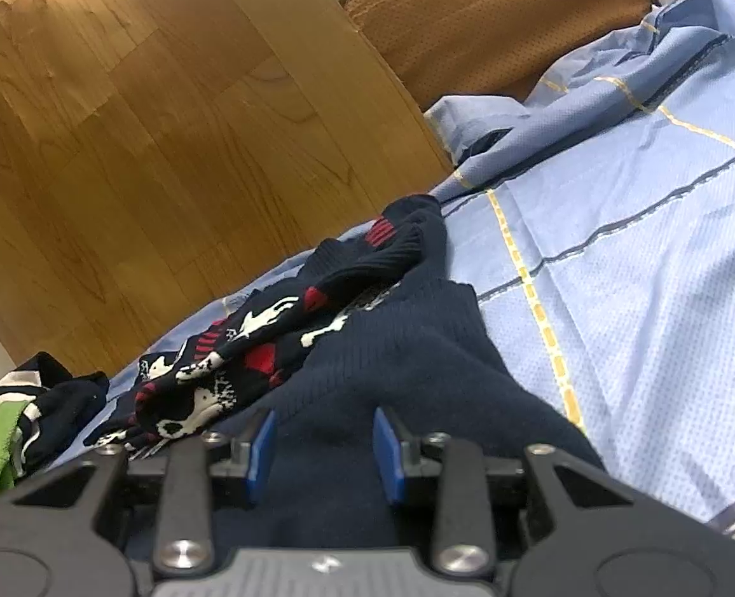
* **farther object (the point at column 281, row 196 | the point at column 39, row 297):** the point at column 39, row 297
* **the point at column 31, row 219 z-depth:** 55 cm
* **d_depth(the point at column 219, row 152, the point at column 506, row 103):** 8 cm
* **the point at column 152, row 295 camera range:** 58 cm
